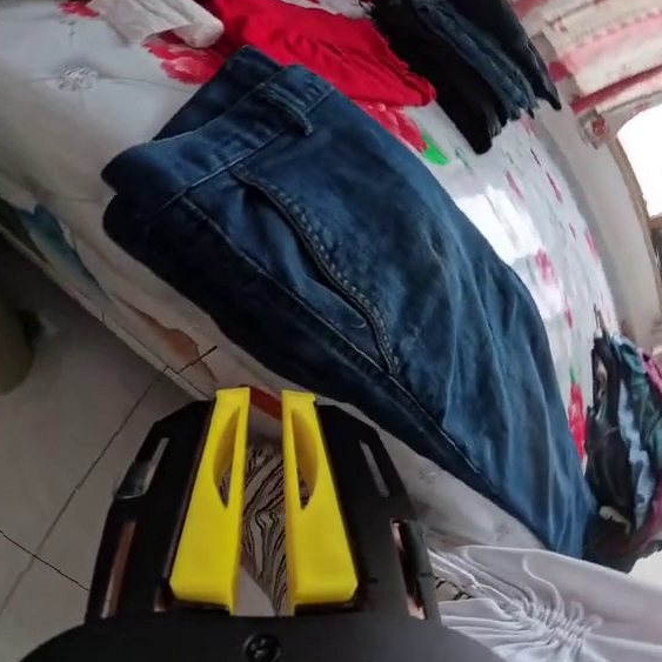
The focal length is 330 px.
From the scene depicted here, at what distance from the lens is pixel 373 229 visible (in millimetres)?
271

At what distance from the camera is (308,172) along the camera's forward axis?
0.829 ft

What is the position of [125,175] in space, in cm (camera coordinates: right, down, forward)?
(-11.9, -10.1, 16.8)

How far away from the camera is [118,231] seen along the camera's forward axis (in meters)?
0.200

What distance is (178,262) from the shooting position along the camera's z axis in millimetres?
196

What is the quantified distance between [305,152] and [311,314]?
0.148 metres

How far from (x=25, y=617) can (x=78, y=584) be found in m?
0.240

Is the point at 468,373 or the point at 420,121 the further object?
the point at 420,121

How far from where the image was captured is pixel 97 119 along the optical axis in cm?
19.8

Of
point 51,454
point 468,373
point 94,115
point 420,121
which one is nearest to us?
point 94,115

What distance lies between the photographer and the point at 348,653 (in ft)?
0.124

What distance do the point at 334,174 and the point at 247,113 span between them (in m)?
0.087

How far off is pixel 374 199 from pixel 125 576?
296 mm

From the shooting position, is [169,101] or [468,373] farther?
[468,373]

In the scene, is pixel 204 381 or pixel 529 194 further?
pixel 529 194

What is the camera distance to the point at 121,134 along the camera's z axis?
20.8 cm

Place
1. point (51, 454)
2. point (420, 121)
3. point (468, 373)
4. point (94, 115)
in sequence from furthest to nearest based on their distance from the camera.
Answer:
point (51, 454), point (420, 121), point (468, 373), point (94, 115)

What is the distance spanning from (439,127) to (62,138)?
59.9 centimetres

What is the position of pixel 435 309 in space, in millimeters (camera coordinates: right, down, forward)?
(88, -19, 277)

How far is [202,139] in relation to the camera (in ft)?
0.691

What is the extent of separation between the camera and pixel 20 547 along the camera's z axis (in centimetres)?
54.2

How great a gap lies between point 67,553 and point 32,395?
508mm

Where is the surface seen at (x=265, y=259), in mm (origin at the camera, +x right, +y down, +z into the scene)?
(-38, -44, 197)
